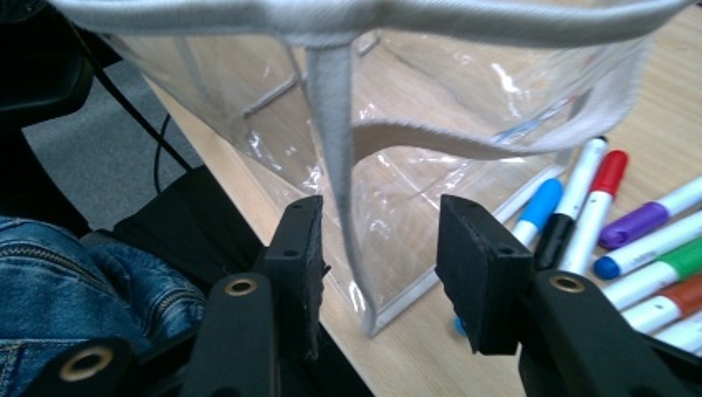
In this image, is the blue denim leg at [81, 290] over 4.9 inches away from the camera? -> Yes
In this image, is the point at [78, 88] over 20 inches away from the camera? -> No
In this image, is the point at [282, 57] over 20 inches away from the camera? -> No
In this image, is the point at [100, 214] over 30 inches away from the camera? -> Yes
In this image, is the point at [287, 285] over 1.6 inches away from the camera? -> Yes
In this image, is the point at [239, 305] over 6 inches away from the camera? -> No
